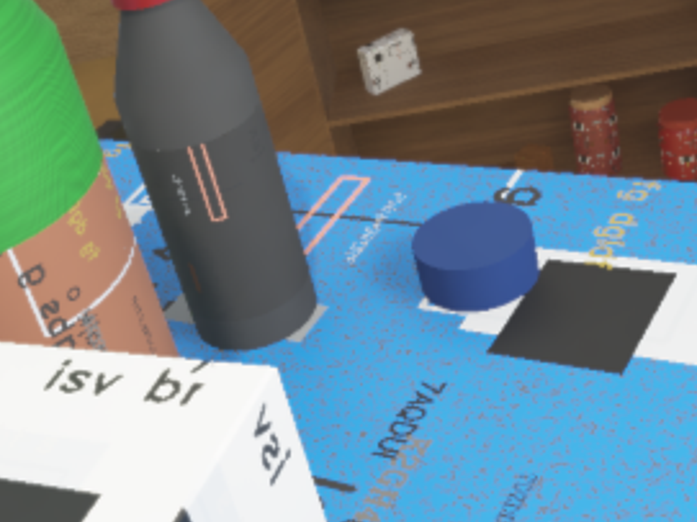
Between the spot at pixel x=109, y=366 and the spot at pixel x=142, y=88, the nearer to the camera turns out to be the spot at pixel x=109, y=366.
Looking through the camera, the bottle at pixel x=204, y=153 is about 470 mm away.
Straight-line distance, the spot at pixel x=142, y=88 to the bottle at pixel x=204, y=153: 32 mm.
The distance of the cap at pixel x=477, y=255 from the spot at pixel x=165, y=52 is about 139 mm.
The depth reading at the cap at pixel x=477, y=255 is 503 mm.
